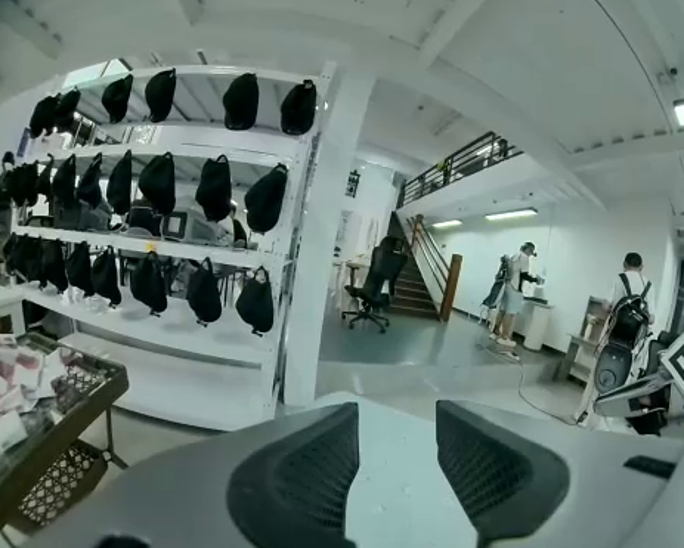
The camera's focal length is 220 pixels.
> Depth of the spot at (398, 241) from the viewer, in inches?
approx. 96.1 inches
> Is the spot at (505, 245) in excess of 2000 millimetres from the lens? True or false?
true
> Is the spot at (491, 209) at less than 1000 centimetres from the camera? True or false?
true
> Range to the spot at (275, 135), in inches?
approx. 58.0 inches
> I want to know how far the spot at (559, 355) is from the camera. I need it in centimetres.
approx. 221.5 centimetres
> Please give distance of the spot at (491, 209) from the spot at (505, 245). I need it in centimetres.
approx. 87.6 centimetres
